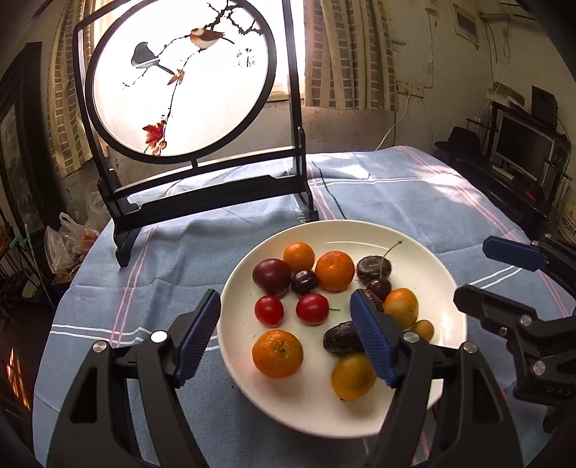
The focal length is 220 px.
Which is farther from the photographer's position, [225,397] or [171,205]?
[171,205]

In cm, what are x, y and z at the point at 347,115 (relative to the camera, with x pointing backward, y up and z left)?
(-92.8, 59.1, -30.6)

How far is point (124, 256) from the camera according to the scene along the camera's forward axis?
312 millimetres

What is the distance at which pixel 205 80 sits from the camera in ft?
0.802

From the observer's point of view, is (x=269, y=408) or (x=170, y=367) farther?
(x=269, y=408)

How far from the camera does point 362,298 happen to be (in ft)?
0.338

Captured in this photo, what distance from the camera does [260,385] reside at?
15.3 cm

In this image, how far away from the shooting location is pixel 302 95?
78.2cm

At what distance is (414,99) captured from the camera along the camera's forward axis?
86.6 cm

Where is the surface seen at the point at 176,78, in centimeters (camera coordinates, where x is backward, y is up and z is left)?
(-22.8, 22.6, 15.4)

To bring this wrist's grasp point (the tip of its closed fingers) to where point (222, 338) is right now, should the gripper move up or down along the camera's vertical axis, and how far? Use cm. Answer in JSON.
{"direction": "down", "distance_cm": 5.4}

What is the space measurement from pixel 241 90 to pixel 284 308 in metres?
0.302

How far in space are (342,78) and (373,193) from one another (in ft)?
1.884

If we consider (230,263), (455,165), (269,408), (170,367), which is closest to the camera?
(170,367)

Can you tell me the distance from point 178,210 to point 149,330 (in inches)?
8.53

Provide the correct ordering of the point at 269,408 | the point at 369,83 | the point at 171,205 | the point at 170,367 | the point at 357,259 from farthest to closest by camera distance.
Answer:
the point at 369,83 > the point at 171,205 > the point at 357,259 > the point at 269,408 > the point at 170,367

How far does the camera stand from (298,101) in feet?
0.940

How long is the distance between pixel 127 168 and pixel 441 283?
50.90 inches

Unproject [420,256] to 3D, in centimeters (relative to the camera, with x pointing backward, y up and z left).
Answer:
(-23.7, -2.4, -16.9)

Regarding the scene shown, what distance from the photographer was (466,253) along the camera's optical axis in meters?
0.261

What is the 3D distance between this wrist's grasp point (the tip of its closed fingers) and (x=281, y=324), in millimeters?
99

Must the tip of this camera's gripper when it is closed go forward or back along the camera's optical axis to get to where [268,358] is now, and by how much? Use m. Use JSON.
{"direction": "forward", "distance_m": 0.026}

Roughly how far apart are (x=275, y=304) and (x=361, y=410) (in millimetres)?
129

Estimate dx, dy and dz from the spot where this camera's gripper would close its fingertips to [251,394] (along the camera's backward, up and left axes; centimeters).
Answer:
(-0.5, -8.5, 2.5)

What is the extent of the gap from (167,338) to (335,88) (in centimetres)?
91.2

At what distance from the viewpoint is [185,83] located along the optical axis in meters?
0.237

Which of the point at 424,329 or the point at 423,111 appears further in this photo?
the point at 423,111
